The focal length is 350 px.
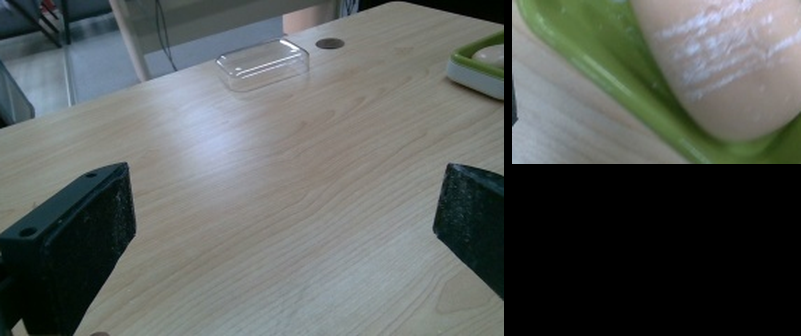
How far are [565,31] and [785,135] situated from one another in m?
0.096

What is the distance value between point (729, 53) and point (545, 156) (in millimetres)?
100

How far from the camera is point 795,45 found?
116 mm

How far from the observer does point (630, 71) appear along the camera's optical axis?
129mm

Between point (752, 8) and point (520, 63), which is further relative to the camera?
point (520, 63)

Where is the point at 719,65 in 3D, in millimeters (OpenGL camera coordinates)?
(21, 6, -115)

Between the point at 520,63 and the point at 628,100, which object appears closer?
the point at 628,100

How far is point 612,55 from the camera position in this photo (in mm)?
130

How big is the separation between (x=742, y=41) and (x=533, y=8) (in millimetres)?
68

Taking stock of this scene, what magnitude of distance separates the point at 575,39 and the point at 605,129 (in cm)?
5.7

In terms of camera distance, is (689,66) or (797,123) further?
(797,123)

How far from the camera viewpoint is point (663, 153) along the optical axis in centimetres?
16.4

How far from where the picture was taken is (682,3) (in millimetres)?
108

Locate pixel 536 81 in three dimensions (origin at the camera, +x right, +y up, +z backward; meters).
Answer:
(-0.053, 0.001, -0.153)

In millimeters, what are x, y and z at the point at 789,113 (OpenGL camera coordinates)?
(47, -11, -127)

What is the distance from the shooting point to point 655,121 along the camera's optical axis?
0.119 m

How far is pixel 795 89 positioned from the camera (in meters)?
0.122

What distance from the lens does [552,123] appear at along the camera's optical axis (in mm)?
159

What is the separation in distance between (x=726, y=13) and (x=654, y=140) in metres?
0.075

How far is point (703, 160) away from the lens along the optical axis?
123mm

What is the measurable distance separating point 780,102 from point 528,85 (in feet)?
0.343
